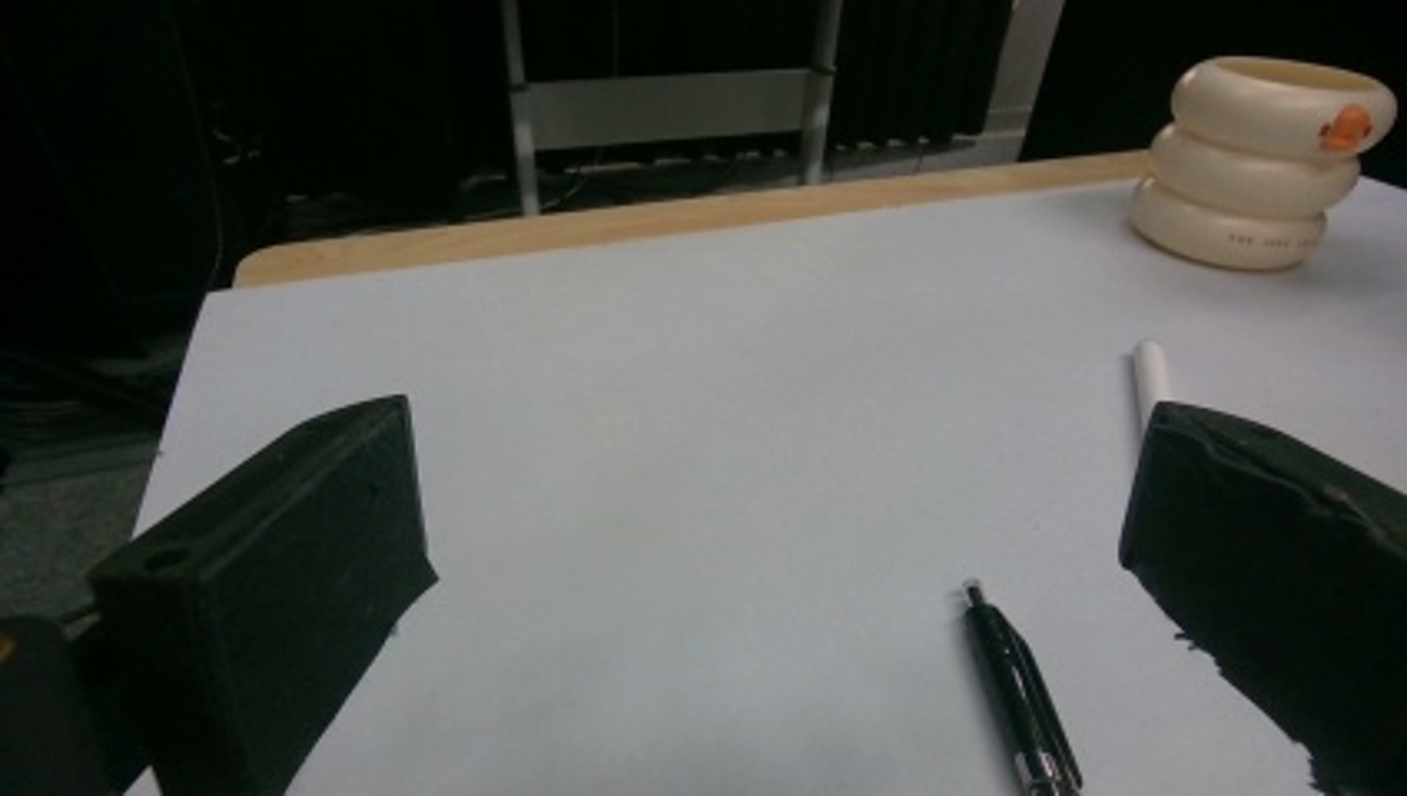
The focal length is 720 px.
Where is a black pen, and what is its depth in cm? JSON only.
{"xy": [1046, 764], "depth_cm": 17.2}
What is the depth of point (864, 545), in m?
0.238
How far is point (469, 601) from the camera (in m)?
0.215
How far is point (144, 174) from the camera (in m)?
1.173
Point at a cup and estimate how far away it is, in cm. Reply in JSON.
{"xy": [1275, 121], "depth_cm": 37.0}
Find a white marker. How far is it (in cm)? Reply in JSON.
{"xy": [1149, 363], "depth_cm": 31.7}
